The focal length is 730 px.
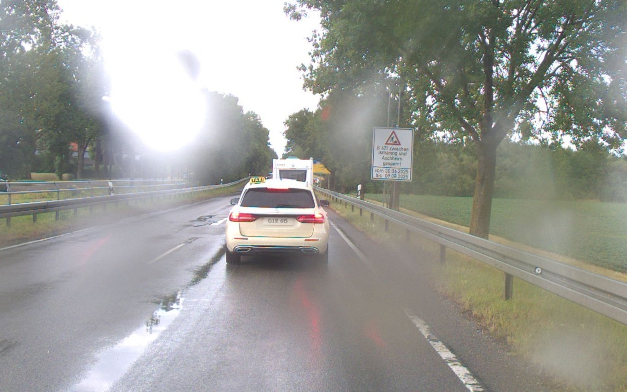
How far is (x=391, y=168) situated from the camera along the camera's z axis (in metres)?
36.0

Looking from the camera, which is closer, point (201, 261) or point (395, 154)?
point (201, 261)

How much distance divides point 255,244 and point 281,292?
230 centimetres

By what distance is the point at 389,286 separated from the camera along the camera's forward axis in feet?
34.3

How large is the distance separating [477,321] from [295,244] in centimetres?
464

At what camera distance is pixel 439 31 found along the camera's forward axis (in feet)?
58.5

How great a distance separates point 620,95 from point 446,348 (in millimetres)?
12198

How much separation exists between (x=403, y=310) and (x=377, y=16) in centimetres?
1212

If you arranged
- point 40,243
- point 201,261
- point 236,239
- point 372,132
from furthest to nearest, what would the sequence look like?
1. point 372,132
2. point 40,243
3. point 201,261
4. point 236,239

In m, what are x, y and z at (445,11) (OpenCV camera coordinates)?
(3.31, -4.38, 18.09)

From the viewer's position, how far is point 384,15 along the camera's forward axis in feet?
68.3

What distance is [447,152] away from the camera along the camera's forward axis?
39.8 m

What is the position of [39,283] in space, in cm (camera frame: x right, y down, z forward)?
(-396, 120, 1059)

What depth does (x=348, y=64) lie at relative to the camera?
21667 millimetres

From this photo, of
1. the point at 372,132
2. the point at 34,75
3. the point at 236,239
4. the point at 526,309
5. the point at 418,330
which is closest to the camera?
the point at 418,330

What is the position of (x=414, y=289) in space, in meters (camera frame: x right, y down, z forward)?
(1.42, 1.26, 10.27)

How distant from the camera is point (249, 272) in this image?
11950 millimetres

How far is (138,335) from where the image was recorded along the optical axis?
23.4 ft

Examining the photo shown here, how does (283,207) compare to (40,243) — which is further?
(40,243)

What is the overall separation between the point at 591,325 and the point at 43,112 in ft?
192

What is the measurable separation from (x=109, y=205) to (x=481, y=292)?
2635 cm

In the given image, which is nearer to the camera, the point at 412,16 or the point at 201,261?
the point at 201,261

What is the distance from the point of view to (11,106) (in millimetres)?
58520
